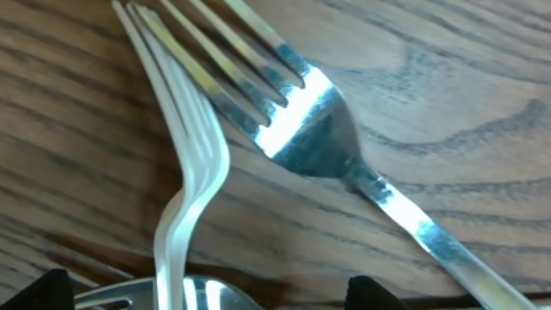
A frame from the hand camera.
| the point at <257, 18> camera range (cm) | 12 |
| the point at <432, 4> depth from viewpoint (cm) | 12 |
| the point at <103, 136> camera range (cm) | 12 |
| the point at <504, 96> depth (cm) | 13 |
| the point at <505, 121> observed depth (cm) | 13 |
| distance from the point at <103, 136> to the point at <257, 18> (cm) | 5 |
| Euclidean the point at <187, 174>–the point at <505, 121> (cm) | 9 |
